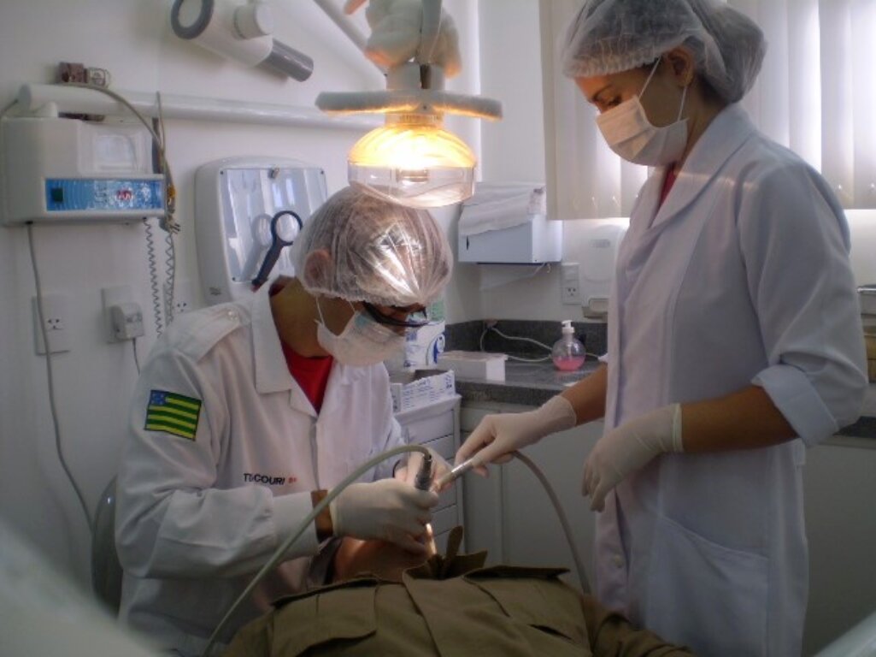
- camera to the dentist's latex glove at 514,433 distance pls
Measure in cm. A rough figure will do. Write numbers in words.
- Two hundred twenty-five centimetres.
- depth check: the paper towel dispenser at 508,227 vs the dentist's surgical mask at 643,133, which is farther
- The paper towel dispenser.
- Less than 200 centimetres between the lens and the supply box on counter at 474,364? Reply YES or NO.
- NO.
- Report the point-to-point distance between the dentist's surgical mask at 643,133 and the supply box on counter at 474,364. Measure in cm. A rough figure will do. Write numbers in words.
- One hundred fourteen centimetres.
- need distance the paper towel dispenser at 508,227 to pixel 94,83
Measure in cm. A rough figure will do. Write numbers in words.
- One hundred nineteen centimetres.
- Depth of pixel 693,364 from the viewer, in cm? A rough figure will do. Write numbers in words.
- One hundred ninety-eight centimetres.
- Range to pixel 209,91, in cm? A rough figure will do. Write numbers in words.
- Two hundred seventy-nine centimetres.
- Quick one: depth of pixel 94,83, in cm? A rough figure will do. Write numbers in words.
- Two hundred fifty-one centimetres.
